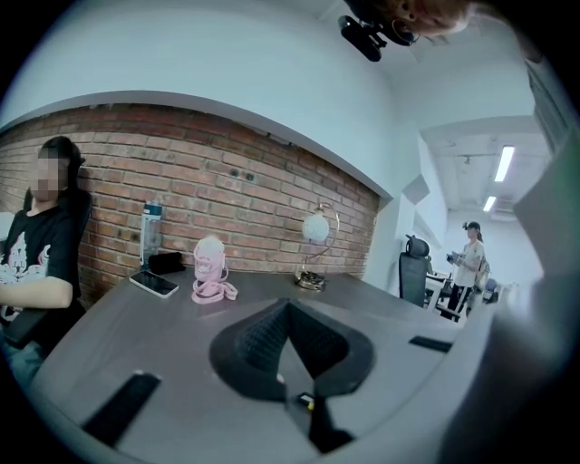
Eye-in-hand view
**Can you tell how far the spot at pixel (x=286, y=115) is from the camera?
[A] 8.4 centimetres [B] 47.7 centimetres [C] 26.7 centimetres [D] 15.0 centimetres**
[B] 47.7 centimetres

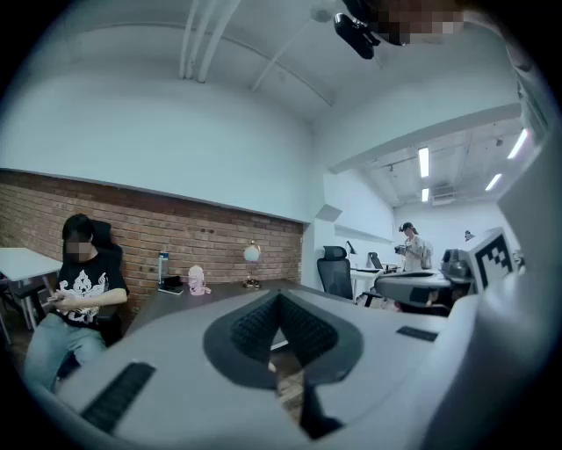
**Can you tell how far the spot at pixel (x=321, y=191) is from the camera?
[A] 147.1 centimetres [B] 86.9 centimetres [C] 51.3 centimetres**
[A] 147.1 centimetres

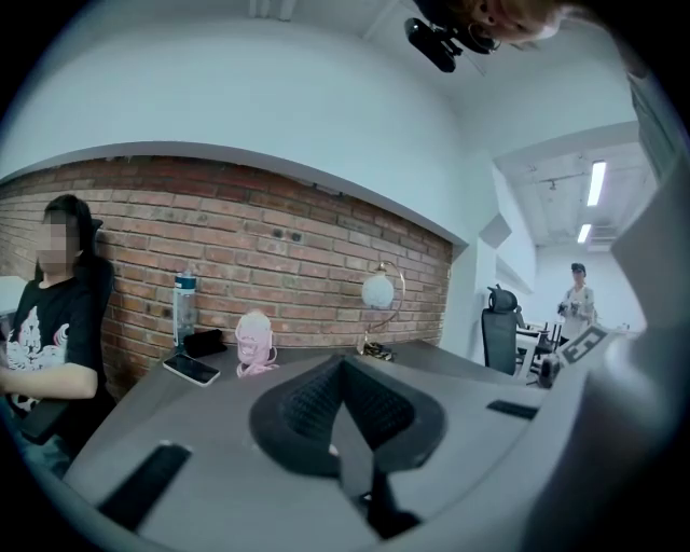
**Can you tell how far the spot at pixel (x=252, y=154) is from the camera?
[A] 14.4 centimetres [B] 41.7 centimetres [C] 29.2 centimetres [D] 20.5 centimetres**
[B] 41.7 centimetres

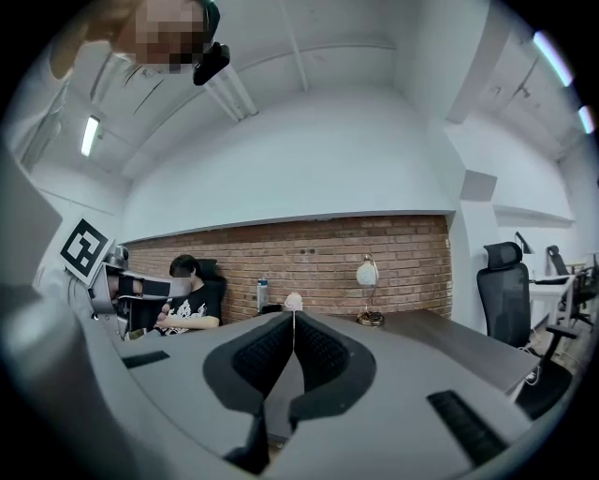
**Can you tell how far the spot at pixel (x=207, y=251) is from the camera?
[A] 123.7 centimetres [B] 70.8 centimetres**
[A] 123.7 centimetres

